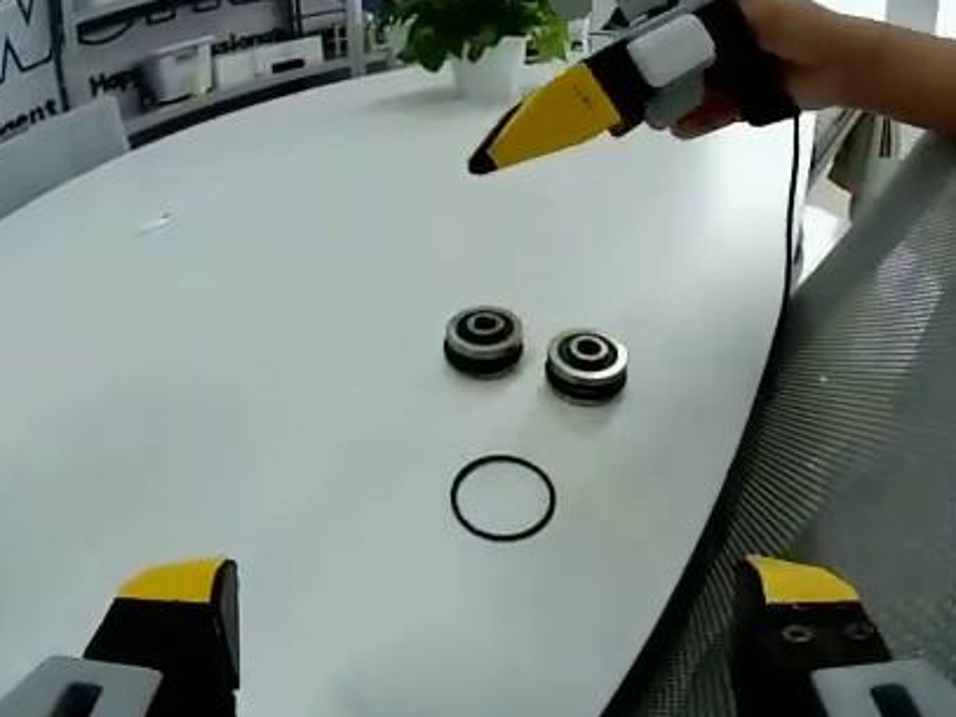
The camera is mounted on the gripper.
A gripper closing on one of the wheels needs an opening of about 41 mm.
